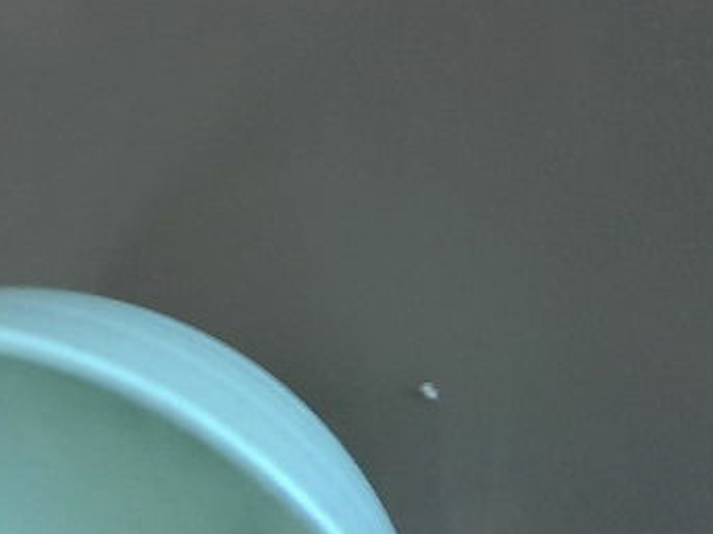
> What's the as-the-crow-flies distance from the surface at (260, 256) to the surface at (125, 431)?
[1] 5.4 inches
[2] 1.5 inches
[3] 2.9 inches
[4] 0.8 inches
[2] 1.5 inches
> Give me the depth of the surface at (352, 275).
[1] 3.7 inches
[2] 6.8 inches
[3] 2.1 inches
[2] 6.8 inches
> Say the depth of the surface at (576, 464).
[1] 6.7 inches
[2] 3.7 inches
[1] 6.7 inches
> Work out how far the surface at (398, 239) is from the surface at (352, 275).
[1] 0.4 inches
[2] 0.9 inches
[1] 0.4 inches
